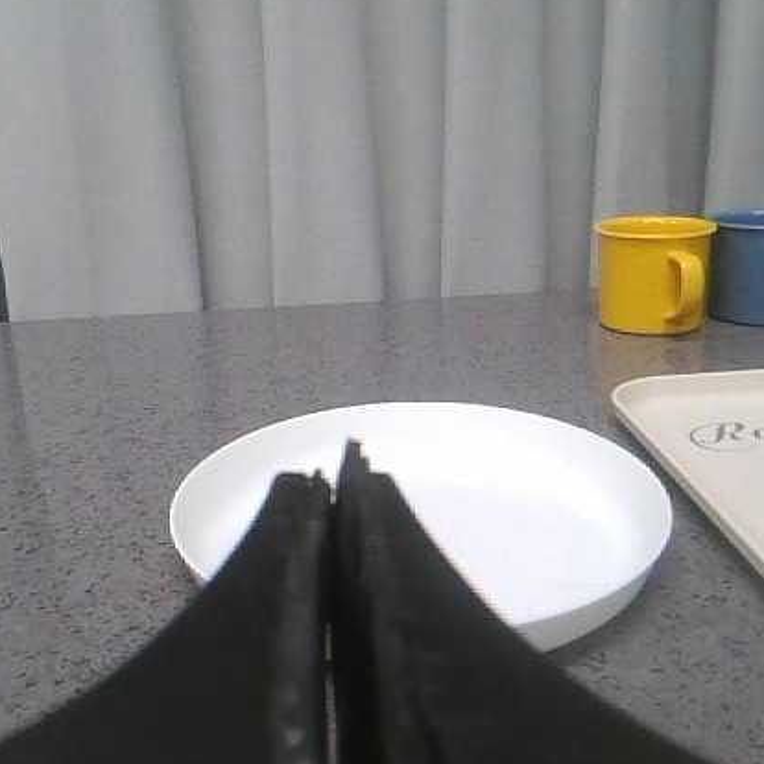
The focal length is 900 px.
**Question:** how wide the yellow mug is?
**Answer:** Approximately 7.2 cm

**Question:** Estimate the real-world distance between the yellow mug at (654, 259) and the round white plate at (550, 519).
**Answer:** Approximately 28.0 cm

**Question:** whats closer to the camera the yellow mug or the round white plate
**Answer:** The round white plate

